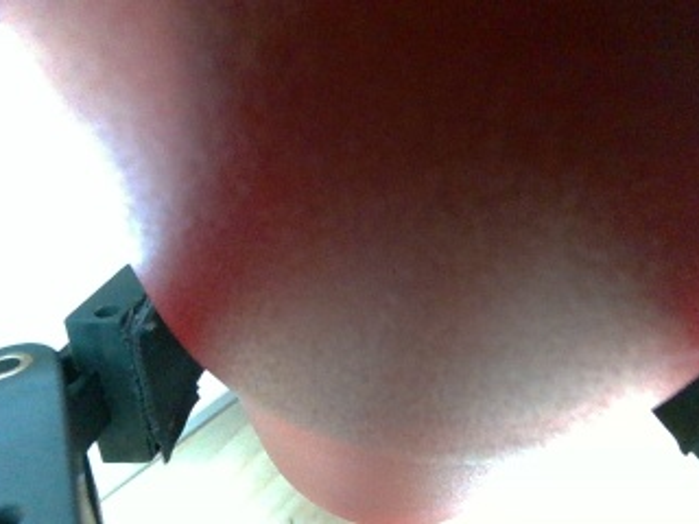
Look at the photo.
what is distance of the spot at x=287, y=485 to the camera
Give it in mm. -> 157 mm
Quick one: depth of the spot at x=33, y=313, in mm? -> 197 mm
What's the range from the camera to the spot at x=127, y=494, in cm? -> 15.4 cm
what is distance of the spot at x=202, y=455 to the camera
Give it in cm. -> 16.3 cm
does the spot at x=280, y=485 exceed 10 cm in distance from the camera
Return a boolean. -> True
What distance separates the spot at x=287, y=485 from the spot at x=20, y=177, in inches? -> 8.2 in
